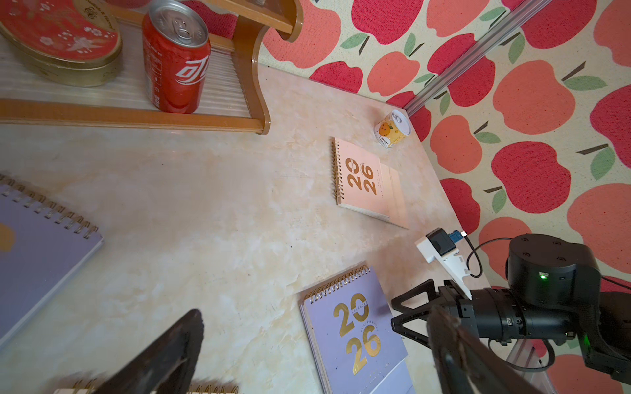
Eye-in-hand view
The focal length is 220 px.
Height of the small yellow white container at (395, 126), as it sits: 6 cm
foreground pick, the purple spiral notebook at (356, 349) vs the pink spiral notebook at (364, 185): The purple spiral notebook
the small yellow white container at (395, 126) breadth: 10 cm
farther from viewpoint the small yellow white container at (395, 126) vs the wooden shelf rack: The small yellow white container
